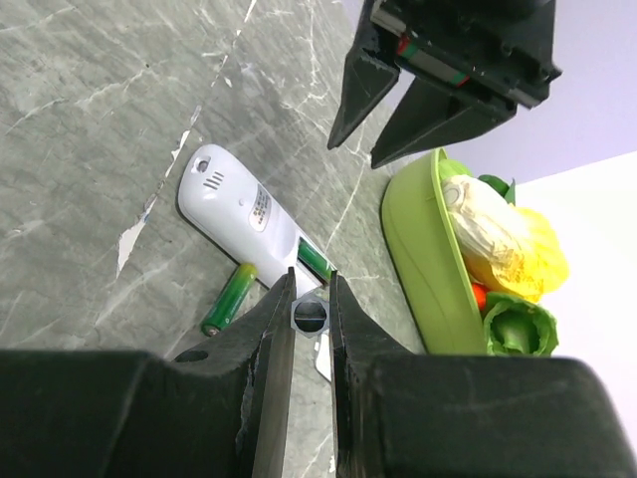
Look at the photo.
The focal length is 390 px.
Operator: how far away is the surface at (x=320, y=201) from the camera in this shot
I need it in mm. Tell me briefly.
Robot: About 326 millimeters.
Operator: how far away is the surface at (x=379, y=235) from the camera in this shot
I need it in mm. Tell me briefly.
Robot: About 454 millimeters.
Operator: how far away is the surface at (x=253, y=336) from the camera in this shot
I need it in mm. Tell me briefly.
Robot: About 89 millimeters.
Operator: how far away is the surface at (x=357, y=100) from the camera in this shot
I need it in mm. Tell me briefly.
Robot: About 178 millimeters.
